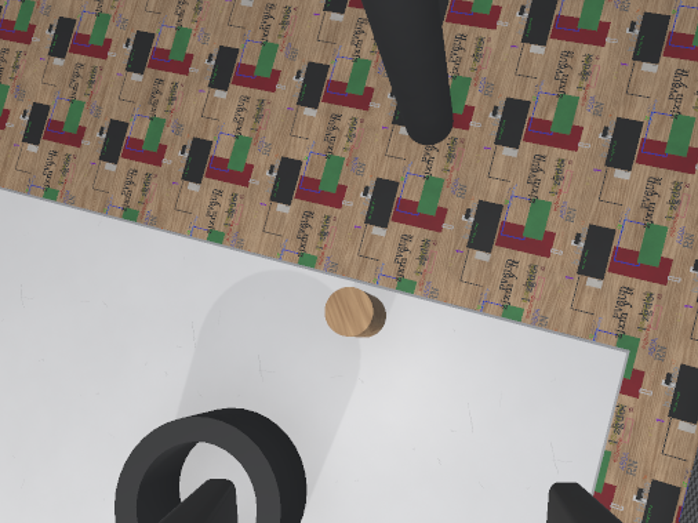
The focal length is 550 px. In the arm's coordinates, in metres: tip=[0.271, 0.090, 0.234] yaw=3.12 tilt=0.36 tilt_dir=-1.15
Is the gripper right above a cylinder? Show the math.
Cylinder: pixel (355, 313)
Where the gripper would land: (450, 401)
Gap right in the picture: about -0.052 m
Gap up in the picture: about 0.053 m
Picture right, in the arm's axes = (cos(yaw), sin(yaw)) = (cos(3.12), sin(3.12)) = (-1.000, 0.022)
Picture up, in the arm's axes = (-sin(yaw), cos(yaw)) = (-0.022, -1.000)
Move = gap right * picture right + gap up * picture up = -0.052 * (-1.000, 0.022) + 0.053 * (-0.022, -1.000) = (0.051, -0.054) m
Goal = tip + move = (0.271, 0.090) + (0.051, -0.054) = (0.322, 0.036) m
Length of the move = sqrt(0.051^2 + (-0.054)^2) = 0.074 m
Lined up (within 0.02 m)? 0.074 >= 0.02, so no
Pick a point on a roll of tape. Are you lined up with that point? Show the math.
Roll of tape: pixel (258, 456)
Where the gripper would land: (450, 401)
Gap right in the picture: about -0.107 m
Gap up in the picture: about -0.029 m
Picture right, in the arm's axes = (cos(yaw), sin(yaw)) = (cos(3.12), sin(3.12)) = (-1.000, 0.022)
Picture up, in the arm's axes = (-sin(yaw), cos(yaw)) = (-0.022, -1.000)
Move = gap right * picture right + gap up * picture up = -0.107 * (-1.000, 0.022) + (-0.029) * (-0.022, -1.000) = (0.108, 0.027) m
Goal = tip + move = (0.271, 0.090) + (0.108, 0.027) = (0.379, 0.117) m
Length of the move = sqrt(0.108^2 + 0.027^2) = 0.111 m
Lined up (within 0.02 m)? 0.111 >= 0.02, so no
